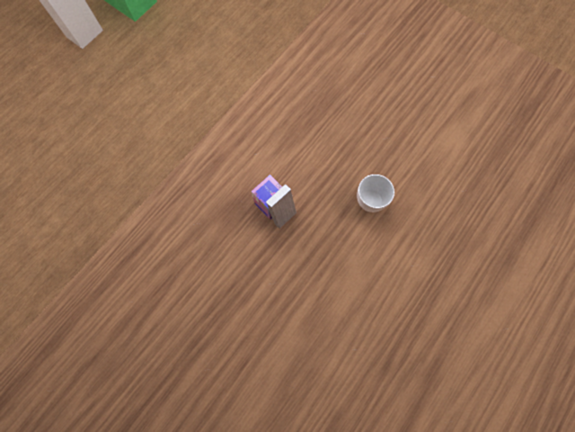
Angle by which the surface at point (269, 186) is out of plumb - 90 degrees
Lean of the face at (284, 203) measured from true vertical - 10 degrees
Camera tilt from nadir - 17 degrees
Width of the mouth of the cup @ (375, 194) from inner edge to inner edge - 5.8 centimetres
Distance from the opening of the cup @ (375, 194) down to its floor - 4.9 centimetres
